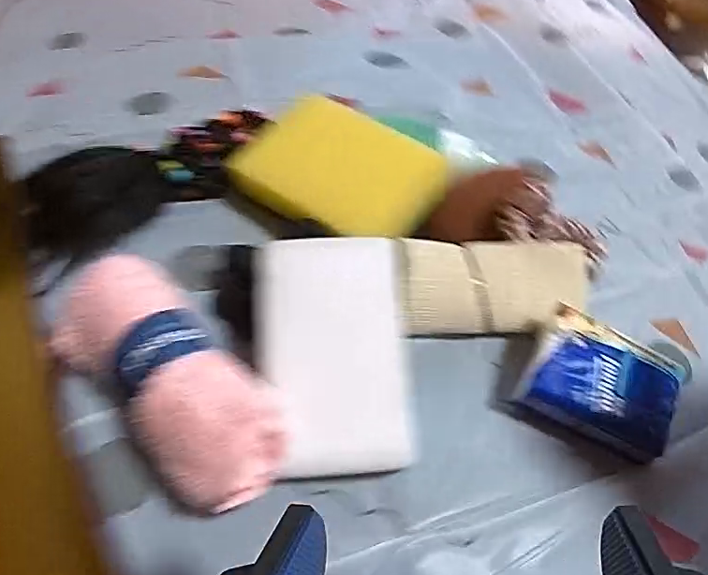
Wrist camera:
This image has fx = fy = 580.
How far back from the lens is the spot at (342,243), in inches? 9.9 inches
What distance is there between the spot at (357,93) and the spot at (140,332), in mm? 286 millimetres
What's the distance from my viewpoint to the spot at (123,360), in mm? 212 millimetres
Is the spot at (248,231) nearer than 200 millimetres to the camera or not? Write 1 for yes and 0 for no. 0
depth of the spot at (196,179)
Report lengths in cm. 31.7 centimetres
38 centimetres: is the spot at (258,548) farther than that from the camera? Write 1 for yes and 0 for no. 0
